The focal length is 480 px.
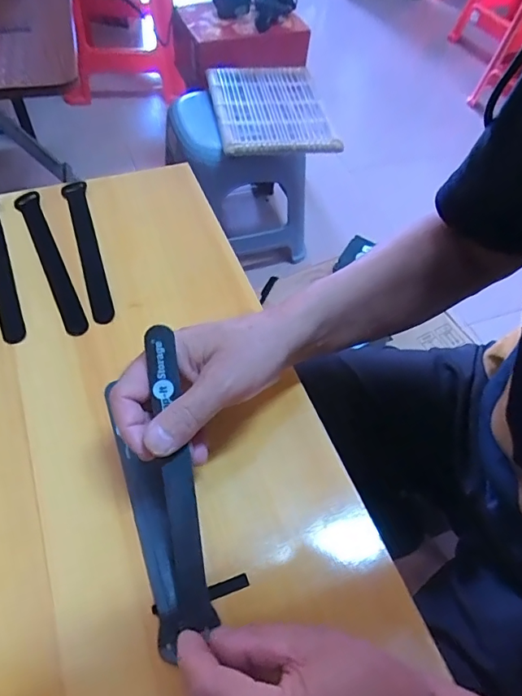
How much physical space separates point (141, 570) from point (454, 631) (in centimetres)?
28.2

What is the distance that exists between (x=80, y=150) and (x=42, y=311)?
50.14 inches

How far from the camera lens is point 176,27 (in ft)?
3.81

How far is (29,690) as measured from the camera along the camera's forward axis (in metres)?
0.27

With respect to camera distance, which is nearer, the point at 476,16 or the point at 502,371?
the point at 502,371

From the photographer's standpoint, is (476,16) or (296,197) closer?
(296,197)

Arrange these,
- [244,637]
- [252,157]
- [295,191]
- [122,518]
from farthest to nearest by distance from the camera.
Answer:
[295,191] > [252,157] > [122,518] > [244,637]

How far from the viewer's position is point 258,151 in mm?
892

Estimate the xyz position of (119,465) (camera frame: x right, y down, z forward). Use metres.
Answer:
(-0.101, 0.085, 0.345)

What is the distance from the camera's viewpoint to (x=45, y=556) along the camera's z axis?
307mm

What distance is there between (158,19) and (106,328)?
1.52 metres

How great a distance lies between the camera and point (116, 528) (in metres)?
0.32

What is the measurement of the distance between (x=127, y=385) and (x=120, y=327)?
5.21 inches

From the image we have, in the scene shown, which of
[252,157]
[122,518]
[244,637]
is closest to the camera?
[244,637]

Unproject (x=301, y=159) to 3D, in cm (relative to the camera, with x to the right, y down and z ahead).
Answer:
(8.0, -37.6, 95.8)

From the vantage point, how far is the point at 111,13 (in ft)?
5.76

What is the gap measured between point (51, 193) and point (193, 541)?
0.39 m

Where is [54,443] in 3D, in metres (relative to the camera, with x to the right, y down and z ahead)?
(-0.149, 0.069, 0.346)

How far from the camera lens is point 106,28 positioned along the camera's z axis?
1780mm

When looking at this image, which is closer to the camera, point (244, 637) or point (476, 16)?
point (244, 637)

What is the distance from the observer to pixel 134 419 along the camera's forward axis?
0.30m

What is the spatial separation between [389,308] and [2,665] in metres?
0.36

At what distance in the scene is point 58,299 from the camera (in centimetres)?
43.9
